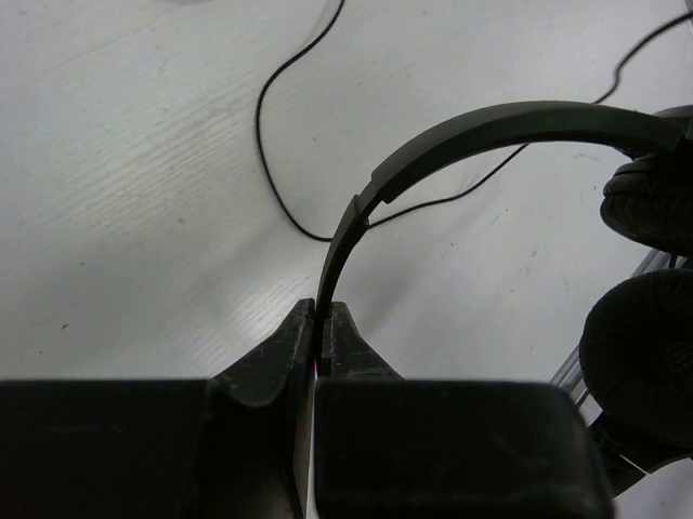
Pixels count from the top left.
Q: Of the thin headband at <487, 124> and pixel <236, 81>, which lies nearer to the camera? Answer in JSON.
A: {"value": "thin headband at <487, 124>"}
Q: What's the distance from my viewpoint to pixel <272, 301> in centimetres? Answer in JSON.
A: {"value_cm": 25.4}
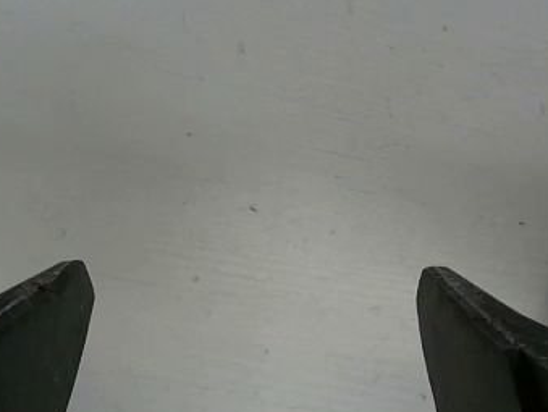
Q: Of pixel <518, 34> and pixel <39, 256>, which lies nearer to the camera? Answer in JSON.
A: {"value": "pixel <39, 256>"}
Q: What's the distance from my viewpoint to pixel <60, 92> in centimetres? Answer in JSON.
A: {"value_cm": 30.0}
